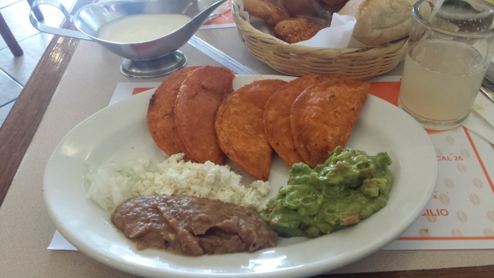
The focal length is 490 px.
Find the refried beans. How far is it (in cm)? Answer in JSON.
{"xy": [192, 224], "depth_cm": 34.0}
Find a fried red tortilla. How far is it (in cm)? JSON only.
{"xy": [246, 126], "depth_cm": 42.2}
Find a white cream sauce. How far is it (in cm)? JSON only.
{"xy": [141, 27], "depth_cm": 56.4}
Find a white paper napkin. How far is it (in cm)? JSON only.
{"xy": [333, 33], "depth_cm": 45.3}
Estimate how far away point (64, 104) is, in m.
0.510
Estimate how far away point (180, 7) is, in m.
0.585
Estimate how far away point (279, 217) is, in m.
0.343
